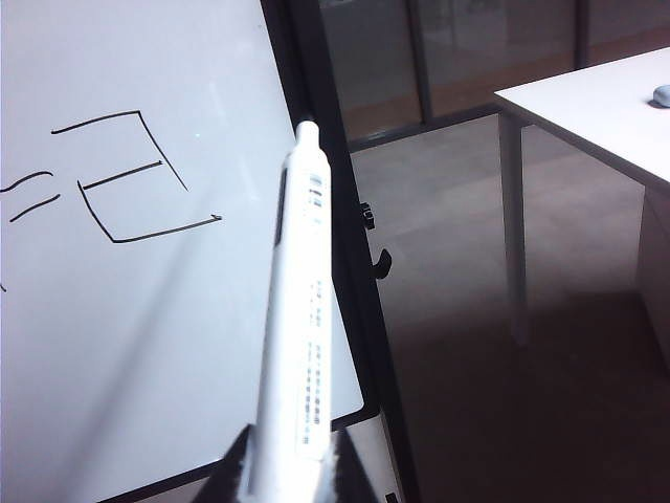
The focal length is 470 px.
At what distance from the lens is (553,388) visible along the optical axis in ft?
4.478

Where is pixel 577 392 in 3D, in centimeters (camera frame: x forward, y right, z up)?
(133.5, 65.9, -39.7)

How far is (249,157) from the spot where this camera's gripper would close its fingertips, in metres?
0.298

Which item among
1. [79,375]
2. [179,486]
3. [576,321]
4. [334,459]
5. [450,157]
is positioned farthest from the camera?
[450,157]

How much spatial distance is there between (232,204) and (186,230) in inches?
1.64

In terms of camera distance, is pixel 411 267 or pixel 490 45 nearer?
pixel 411 267

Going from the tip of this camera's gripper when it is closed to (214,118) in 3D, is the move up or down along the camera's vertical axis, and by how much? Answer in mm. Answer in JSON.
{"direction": "up", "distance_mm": 133}

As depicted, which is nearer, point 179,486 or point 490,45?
point 179,486

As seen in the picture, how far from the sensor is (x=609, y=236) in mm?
1907

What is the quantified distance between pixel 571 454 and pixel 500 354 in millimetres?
382

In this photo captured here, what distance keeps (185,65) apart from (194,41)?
1.7cm

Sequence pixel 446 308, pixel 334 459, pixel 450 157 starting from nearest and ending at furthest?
1. pixel 334 459
2. pixel 446 308
3. pixel 450 157

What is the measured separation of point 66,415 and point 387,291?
5.076 feet

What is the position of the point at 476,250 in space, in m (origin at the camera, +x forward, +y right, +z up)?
(2.025, 0.578, -0.004)

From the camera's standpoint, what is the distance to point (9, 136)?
1.047ft

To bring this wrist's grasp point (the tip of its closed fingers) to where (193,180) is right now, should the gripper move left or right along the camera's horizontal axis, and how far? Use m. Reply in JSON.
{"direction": "left", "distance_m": 0.104}

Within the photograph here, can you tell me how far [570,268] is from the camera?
1789 millimetres

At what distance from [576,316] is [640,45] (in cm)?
265.1

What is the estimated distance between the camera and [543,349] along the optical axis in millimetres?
1496

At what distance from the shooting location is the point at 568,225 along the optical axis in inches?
79.92

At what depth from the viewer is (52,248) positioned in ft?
1.179

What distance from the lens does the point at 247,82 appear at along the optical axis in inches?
13.47

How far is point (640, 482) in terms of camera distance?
3.530ft

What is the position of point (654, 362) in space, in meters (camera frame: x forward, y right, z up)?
(1.351, 0.888, -0.316)

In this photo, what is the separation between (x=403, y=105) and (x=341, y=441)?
3.295m

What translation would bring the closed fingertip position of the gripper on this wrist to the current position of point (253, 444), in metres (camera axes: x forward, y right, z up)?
(-0.006, -0.007, 0.001)

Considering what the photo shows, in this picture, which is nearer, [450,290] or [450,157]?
[450,290]
